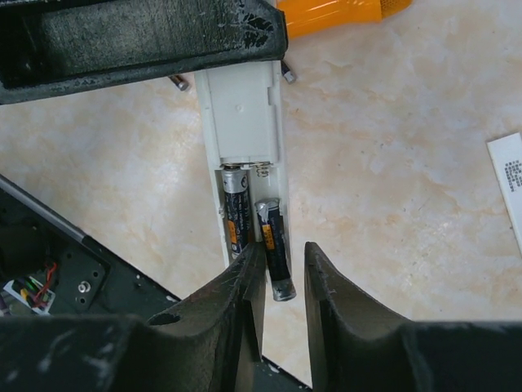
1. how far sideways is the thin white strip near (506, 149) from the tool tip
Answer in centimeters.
20 centimeters to the right.
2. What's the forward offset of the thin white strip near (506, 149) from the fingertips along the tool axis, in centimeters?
About 16 centimeters along the axis.
